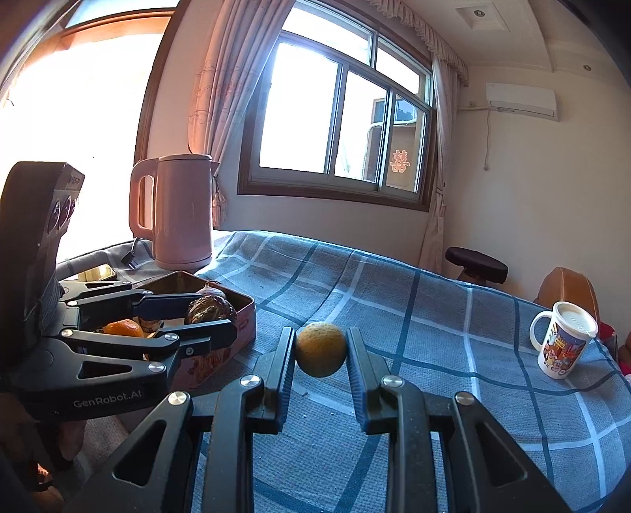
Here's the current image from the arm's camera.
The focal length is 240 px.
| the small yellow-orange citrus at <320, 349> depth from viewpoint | 10cm |
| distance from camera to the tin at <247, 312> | 26cm |
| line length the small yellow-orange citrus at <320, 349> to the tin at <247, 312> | 17cm |
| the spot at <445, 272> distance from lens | 223cm |
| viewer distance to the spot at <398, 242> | 208cm |
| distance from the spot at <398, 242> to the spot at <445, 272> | 66cm |
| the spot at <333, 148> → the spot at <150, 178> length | 112cm |
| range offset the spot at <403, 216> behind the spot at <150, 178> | 114cm |
